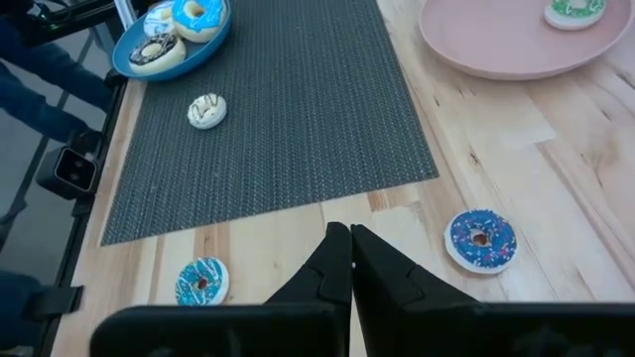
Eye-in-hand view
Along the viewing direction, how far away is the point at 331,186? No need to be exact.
12 in
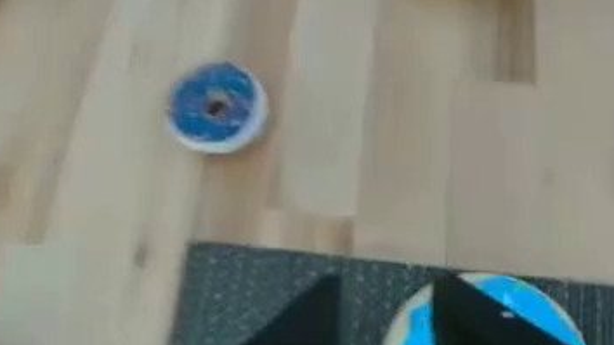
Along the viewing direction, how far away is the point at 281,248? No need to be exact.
11 in
